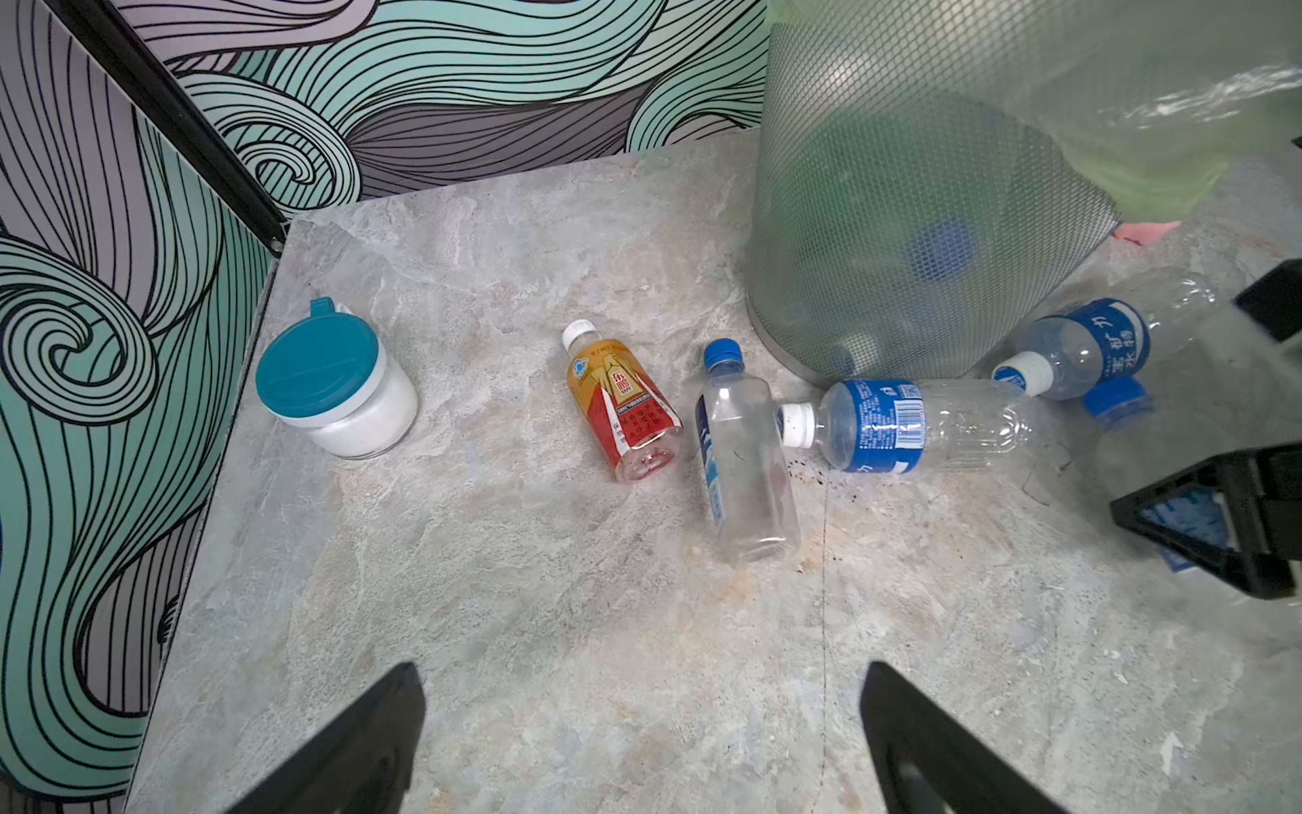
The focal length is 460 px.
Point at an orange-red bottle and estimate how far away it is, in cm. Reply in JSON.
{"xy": [623, 405], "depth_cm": 32.3}
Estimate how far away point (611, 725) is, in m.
0.283
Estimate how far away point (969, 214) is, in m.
0.232
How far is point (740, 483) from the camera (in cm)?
29.3
